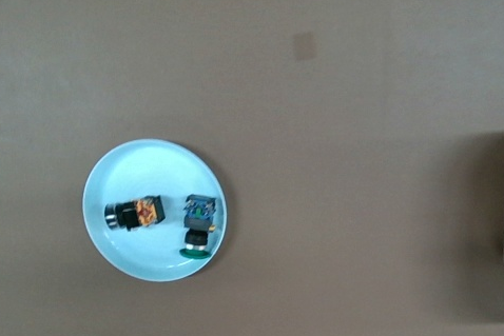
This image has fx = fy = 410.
<question>Would the robot find the light blue plate near [146, 165] too wide for its fingers, which open to 100 mm?
a: Yes
b: No</question>
<answer>a: Yes</answer>
<question>To sit in the horizontal centre of the image, should the light blue plate near [146, 165] move right or left?
a: right
b: left</question>
<answer>a: right</answer>
<question>What camera-frame translation would place the orange switch near [136, 214] exactly where the light blue plate near [146, 165] is (left/right, up/down, forward/back)?
a: 9 mm to the right / 62 mm up / 9 mm forward
b: 9 mm to the right / 62 mm down / 9 mm forward</question>
<answer>a: 9 mm to the right / 62 mm up / 9 mm forward</answer>
